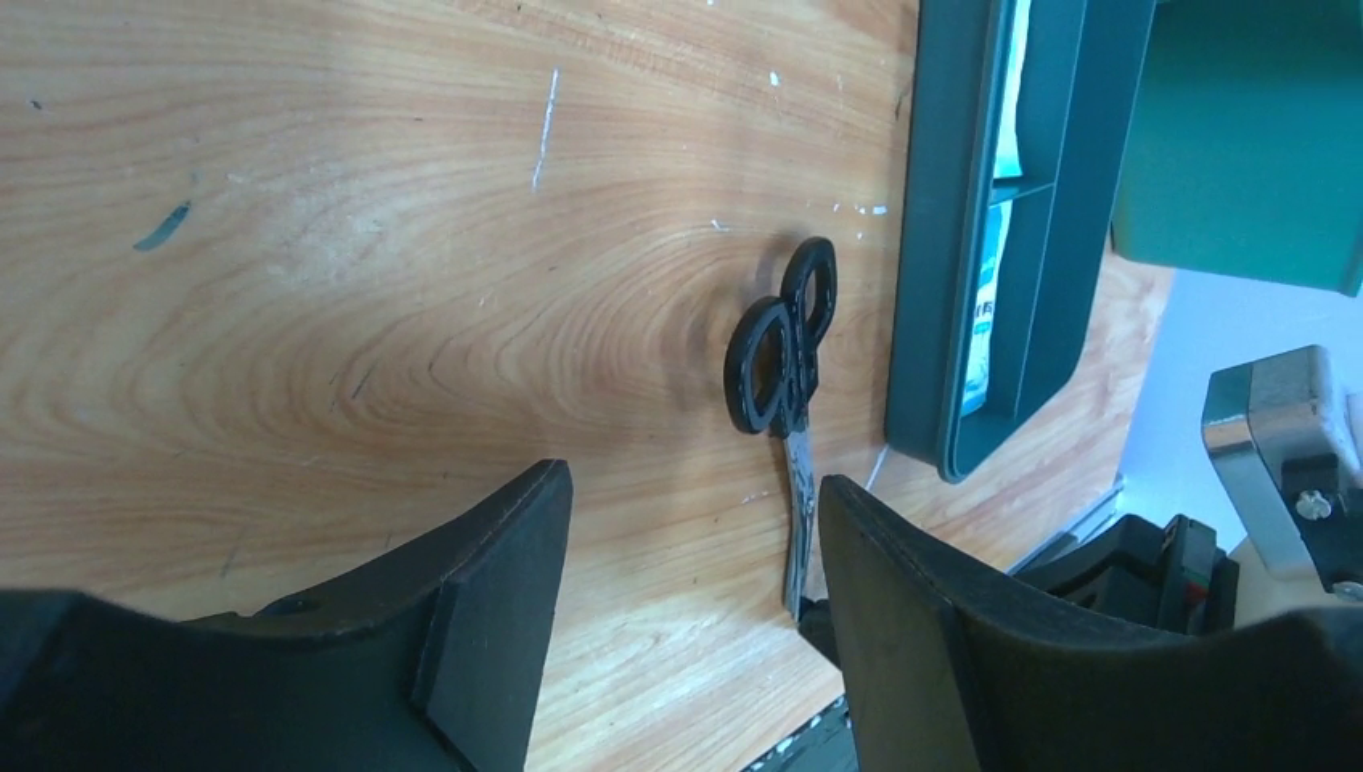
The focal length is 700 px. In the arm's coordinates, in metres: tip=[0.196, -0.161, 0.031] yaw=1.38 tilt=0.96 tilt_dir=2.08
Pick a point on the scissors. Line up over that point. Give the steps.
Scissors: at (783, 325)
Where the gripper would land: (609, 444)
Offset right in the image ≈ 0.050 m
Offset up in the image ≈ 0.024 m
Image right, in the arm's axes = (cos(yaw), sin(yaw)) = (cos(1.38), sin(1.38)) = (0.190, 0.982)
Image up, in the arm's axes = (-sin(yaw), cos(yaw)) = (-0.982, 0.190)
Move = offset right * image right + offset up * image up = 0.050 * (0.190, 0.982) + 0.024 * (-0.982, 0.190) = (-0.014, 0.054) m
Target = tip + move = (0.196, -0.161) + (-0.014, 0.054) = (0.182, -0.107) m
Length of the move = sqrt((-0.014)^2 + 0.054^2) = 0.056 m
Lined up before moving (within 0.02 m)? 0.056 >= 0.02, so no
